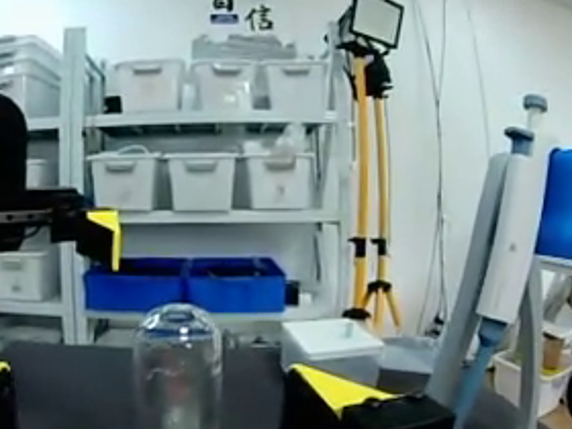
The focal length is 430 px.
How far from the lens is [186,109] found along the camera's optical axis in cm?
181.6

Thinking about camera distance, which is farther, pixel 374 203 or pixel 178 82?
pixel 374 203

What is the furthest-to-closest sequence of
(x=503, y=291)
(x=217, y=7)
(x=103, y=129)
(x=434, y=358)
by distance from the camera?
(x=217, y=7) → (x=103, y=129) → (x=434, y=358) → (x=503, y=291)

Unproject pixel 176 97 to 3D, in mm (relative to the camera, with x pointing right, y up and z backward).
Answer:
(-449, 504, -1750)

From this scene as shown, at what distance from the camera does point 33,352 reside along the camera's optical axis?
0.56m

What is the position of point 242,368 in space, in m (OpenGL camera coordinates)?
(-0.054, -0.217, -0.582)

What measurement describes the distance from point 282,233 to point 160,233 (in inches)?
26.27

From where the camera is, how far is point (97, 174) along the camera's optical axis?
1.61 meters

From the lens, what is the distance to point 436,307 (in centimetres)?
255.5

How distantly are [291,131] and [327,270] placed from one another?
3.079ft

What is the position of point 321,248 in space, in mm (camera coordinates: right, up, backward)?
(196, -177, -2324)

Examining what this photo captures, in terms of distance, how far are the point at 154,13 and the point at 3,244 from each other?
7.808ft

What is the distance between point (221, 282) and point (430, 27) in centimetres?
213.0

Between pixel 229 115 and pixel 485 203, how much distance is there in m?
1.57

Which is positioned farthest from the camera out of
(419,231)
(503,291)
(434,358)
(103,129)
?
(419,231)

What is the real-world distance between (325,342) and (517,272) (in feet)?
1.03

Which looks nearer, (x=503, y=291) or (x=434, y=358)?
(x=503, y=291)

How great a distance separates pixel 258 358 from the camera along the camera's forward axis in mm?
625

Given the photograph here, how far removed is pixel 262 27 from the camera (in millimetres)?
2350

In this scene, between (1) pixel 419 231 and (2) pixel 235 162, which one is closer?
(2) pixel 235 162

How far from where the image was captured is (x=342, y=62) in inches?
73.37

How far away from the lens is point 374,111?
2.07 m

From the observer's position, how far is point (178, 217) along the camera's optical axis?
67.05 inches
